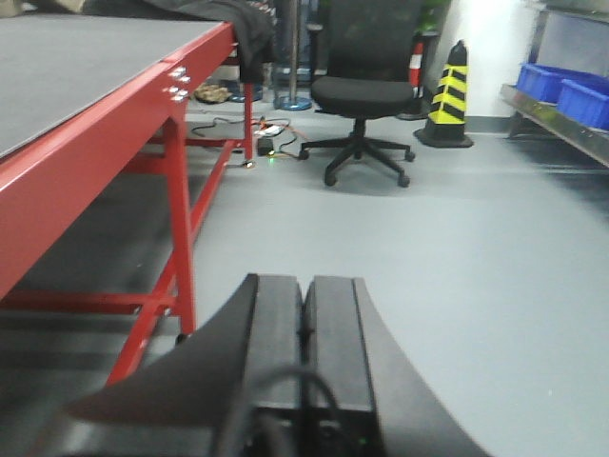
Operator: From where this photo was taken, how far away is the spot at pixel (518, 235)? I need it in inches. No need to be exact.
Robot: 80 in
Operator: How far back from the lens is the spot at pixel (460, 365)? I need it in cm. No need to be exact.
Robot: 134 cm
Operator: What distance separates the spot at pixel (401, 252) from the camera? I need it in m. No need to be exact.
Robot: 1.89 m
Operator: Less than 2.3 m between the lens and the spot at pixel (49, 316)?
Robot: Yes
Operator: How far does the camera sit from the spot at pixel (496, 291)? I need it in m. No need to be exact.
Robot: 1.66 m
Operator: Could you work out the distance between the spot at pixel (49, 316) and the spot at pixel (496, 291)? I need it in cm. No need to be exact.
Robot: 149 cm
